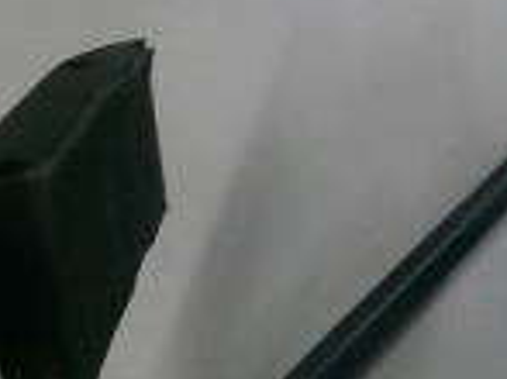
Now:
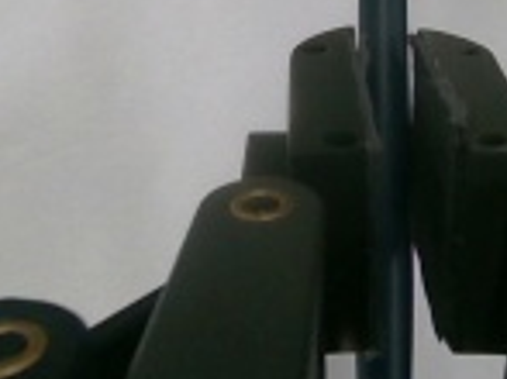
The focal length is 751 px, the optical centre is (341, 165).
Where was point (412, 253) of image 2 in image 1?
on the gripper
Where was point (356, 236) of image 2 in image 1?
on the gripper
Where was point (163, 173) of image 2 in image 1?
out of view
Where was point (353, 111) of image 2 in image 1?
on the gripper
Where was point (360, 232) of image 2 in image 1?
on the gripper
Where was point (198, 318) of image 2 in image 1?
on the gripper
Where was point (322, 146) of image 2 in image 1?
on the gripper
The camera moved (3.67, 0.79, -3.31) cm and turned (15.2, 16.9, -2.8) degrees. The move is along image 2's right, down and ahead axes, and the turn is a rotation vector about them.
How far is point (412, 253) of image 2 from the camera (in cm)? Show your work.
Match in image 1: it moves with the camera, so can't triangulate
Depth by eye ~ 10.4 cm
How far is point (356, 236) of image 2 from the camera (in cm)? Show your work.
Match in image 1: it moves with the camera, so can't triangulate
Depth by eye ~ 8.8 cm
